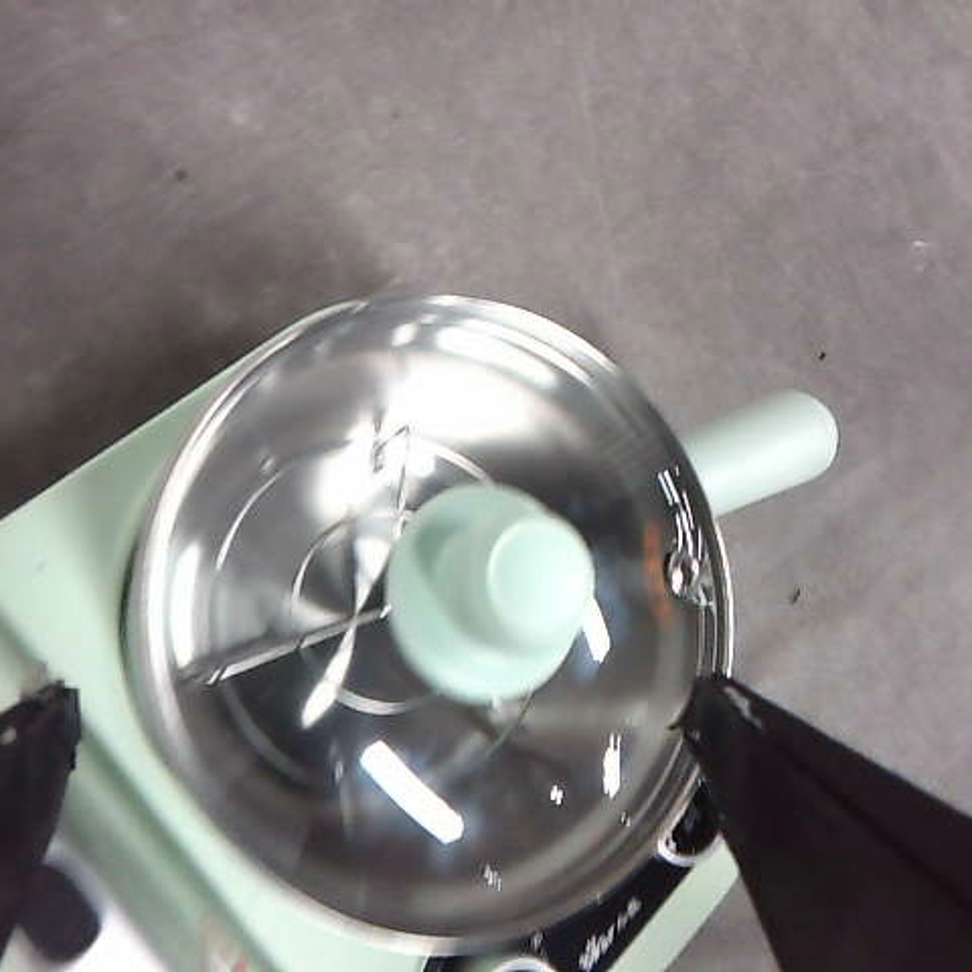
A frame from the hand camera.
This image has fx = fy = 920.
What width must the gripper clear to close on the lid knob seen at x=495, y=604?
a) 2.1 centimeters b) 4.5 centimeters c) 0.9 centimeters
b
